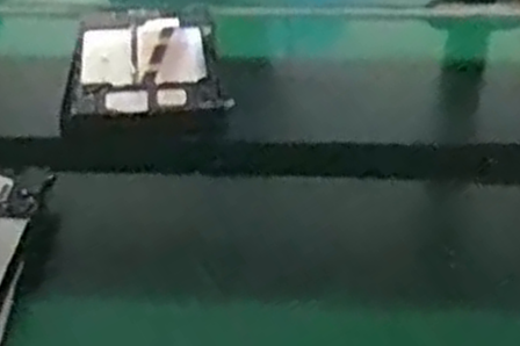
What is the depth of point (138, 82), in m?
0.984
